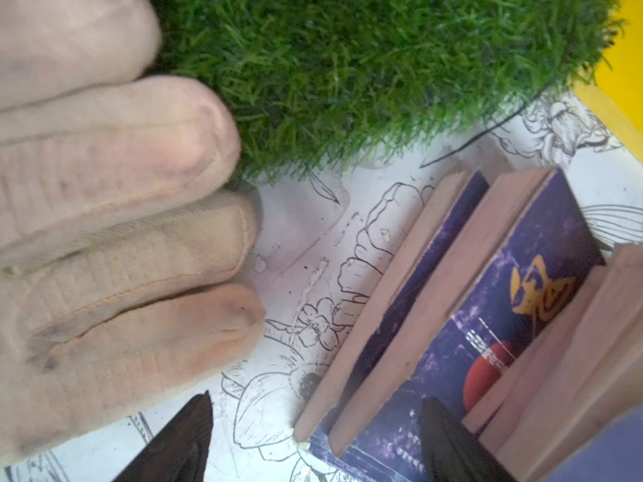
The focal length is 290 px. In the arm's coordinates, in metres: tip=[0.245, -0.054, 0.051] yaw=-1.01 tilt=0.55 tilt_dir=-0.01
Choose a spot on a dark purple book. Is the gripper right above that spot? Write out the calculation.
Dark purple book: pixel (529, 281)
Spot straight below the gripper: (280, 360)
Error right in the image ≈ 0.106 m
Error up in the image ≈ 0.035 m
Image right, in the arm's axes = (cos(yaw), sin(yaw)) = (cos(-1.01), sin(-1.01)) = (0.532, -0.847)
Image up, in the arm's axes = (-sin(yaw), cos(yaw)) = (0.847, 0.532)
Move = error right * image right + error up * image up = 0.106 * (0.532, -0.847) + 0.035 * (0.847, 0.532) = (0.086, -0.071) m
New position = tip + move = (0.245, -0.054) + (0.086, -0.071) = (0.331, -0.125) m
Distance to move = sqrt(0.086^2 + (-0.071)^2) = 0.112 m
Lined up (within 0.02 m)? 0.112 >= 0.02, so no
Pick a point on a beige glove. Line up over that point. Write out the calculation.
Beige glove: pixel (68, 245)
Spot straight below the gripper: (280, 360)
Error right in the image ≈ -0.072 m
Error up in the image ≈ 0.051 m
Image right, in the arm's axes = (cos(yaw), sin(yaw)) = (cos(-1.01), sin(-1.01)) = (0.532, -0.847)
Image up, in the arm's axes = (-sin(yaw), cos(yaw)) = (0.847, 0.532)
Move = error right * image right + error up * image up = -0.072 * (0.532, -0.847) + 0.051 * (0.847, 0.532) = (0.005, 0.088) m
New position = tip + move = (0.245, -0.054) + (0.005, 0.088) = (0.250, 0.034) m
Distance to move = sqrt(0.005^2 + 0.088^2) = 0.088 m
Lined up to begin with (within 0.02 m)? 0.088 >= 0.02, so no
